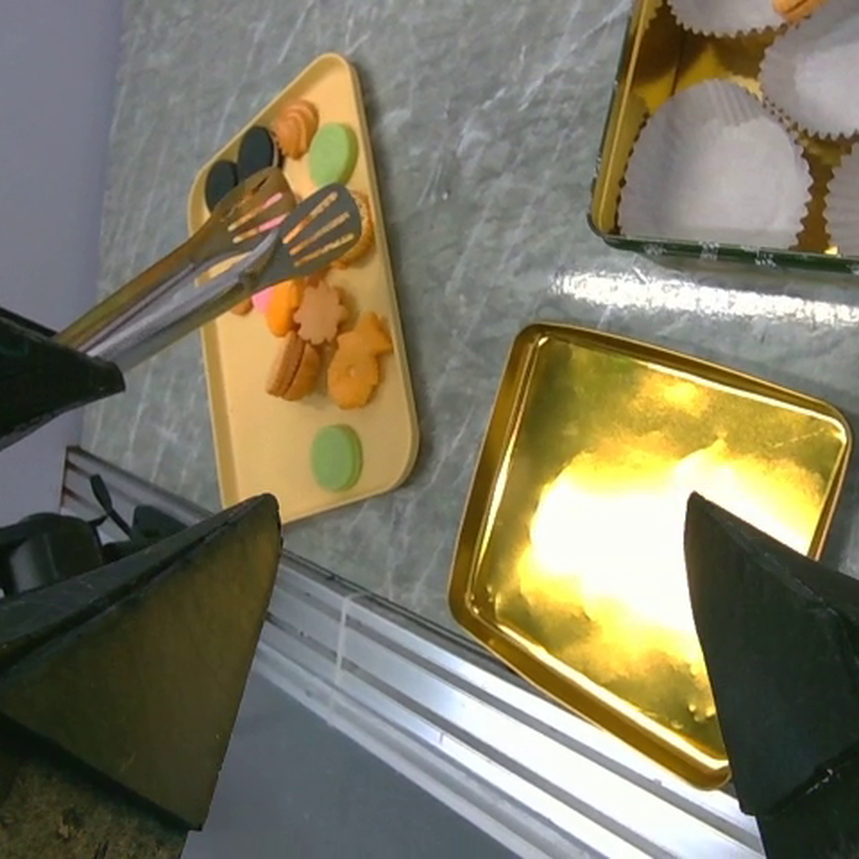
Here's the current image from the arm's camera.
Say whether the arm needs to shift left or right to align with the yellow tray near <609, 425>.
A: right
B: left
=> A
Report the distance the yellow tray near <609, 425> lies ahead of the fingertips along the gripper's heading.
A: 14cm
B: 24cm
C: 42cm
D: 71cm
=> A
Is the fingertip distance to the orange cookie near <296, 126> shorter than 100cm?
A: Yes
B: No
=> A
